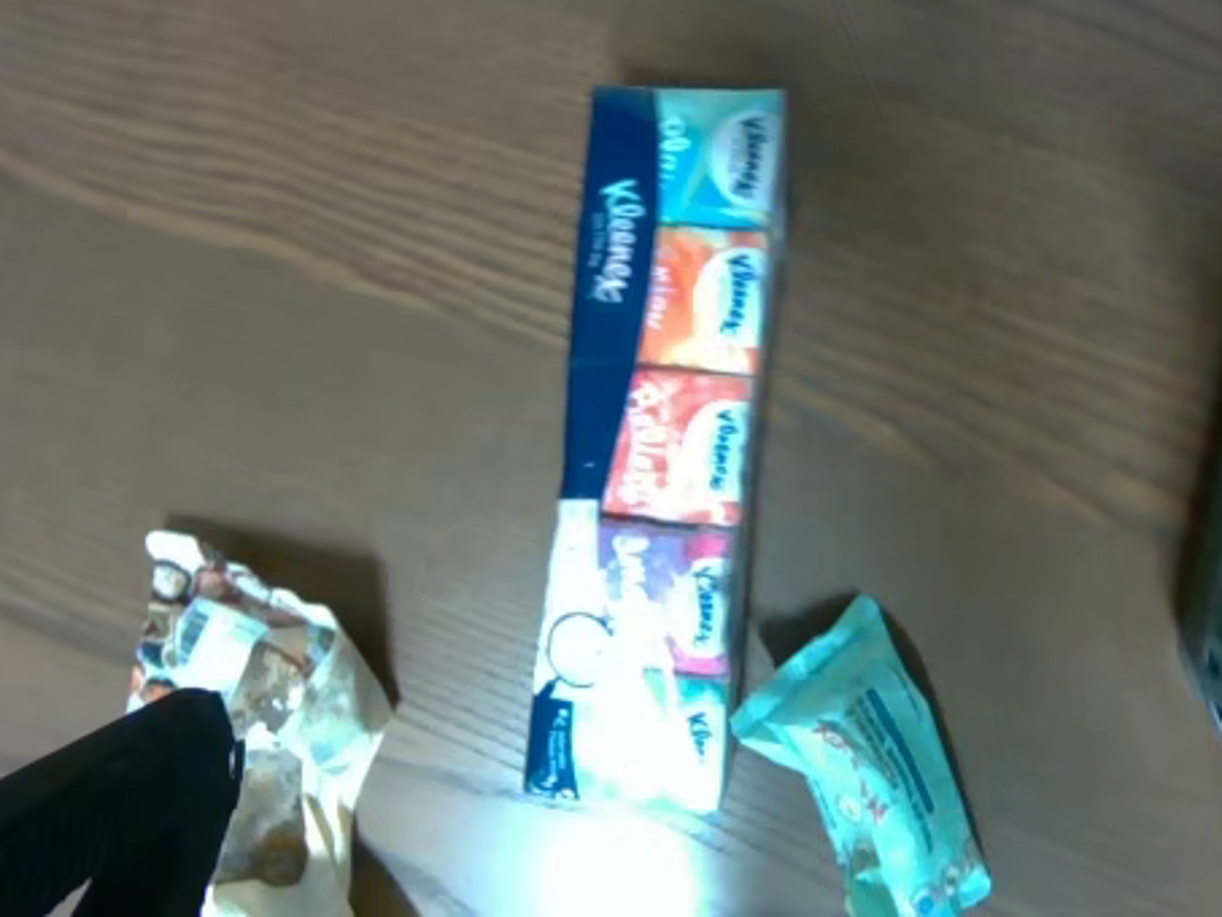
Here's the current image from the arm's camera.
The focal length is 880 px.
Moving sideways, through which edge could the teal pouch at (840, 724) leave the frame only after the longer trip: right or left? Answer: left
To look directly at the teal pouch, should a person sharing the camera's viewpoint turn left or right? Answer: right
If a scanner read this picture from top to bottom, which of the teal pouch or the Kleenex tissue pack would get scanned first? Answer: the Kleenex tissue pack
If a printer prints this photo starting from its bottom edge, which of the Kleenex tissue pack or the teal pouch gets printed first? Answer: the teal pouch
